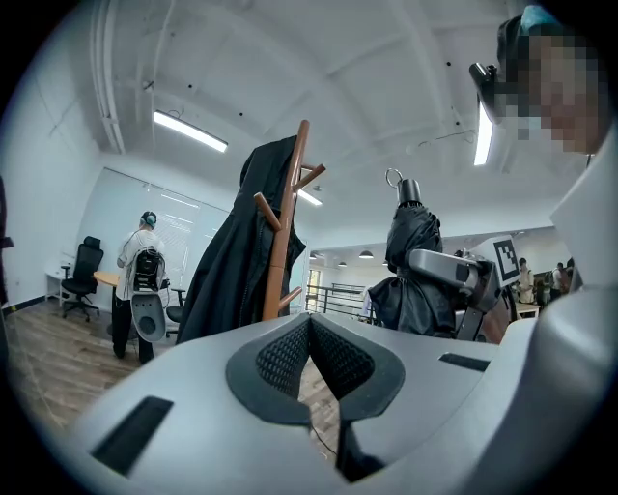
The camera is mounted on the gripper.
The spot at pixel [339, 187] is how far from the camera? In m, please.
It's 3.983 m away.

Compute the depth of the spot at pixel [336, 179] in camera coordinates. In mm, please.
3685 mm or so.

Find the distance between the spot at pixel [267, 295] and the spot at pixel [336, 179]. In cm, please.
approx 396.5 cm

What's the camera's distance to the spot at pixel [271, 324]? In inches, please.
That's 3.5 in.

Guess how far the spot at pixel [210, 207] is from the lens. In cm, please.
Approximately 293.5 cm.

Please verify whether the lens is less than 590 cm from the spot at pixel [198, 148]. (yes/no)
Yes

